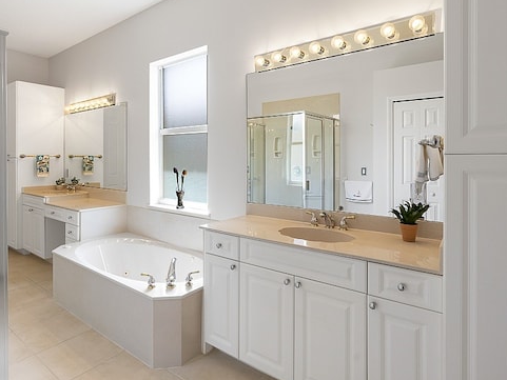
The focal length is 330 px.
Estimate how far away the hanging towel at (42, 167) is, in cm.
453.9
